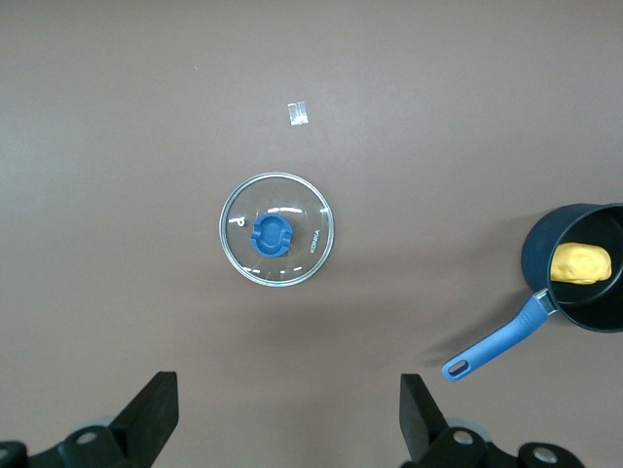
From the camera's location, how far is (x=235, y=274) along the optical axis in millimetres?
582

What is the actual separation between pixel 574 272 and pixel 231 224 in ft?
1.613

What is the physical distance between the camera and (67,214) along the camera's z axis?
1.892 feet

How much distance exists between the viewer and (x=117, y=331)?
605mm

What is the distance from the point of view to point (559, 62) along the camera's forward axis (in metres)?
0.514

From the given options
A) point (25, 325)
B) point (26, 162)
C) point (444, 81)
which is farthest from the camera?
point (25, 325)

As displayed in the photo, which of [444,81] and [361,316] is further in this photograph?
[361,316]

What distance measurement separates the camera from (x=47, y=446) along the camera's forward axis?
2.114ft

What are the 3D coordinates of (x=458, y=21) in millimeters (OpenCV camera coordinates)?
(197, -295, 510)

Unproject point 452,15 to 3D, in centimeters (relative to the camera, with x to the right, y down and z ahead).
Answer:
(18.7, -30.3, 50.9)

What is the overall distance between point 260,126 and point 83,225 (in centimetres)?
31.5

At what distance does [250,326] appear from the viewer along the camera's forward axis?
594mm

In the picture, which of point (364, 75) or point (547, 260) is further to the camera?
point (364, 75)

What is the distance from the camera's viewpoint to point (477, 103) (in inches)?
20.74

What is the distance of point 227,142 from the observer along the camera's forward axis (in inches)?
21.62

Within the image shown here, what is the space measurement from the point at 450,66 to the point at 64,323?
0.707 meters

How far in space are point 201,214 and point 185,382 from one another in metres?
0.278

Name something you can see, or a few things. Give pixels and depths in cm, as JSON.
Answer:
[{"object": "potato", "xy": [582, 264], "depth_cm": 51.1}, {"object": "lid", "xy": [275, 241], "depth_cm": 52.0}]
